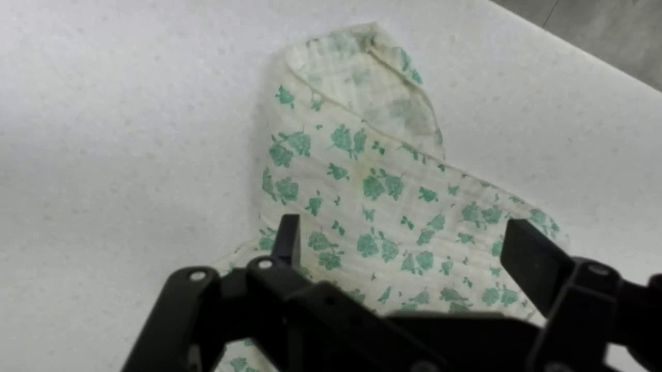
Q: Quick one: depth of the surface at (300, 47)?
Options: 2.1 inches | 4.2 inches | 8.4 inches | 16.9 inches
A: 8.4 inches
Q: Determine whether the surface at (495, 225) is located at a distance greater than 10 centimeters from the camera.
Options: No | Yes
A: Yes
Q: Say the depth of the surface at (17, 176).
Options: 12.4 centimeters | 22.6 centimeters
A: 22.6 centimeters
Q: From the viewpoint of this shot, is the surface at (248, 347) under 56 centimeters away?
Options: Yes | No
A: Yes
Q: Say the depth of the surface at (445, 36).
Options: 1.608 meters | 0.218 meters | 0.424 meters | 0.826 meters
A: 0.218 meters
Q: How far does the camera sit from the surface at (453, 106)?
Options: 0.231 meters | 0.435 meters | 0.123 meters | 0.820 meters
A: 0.231 meters
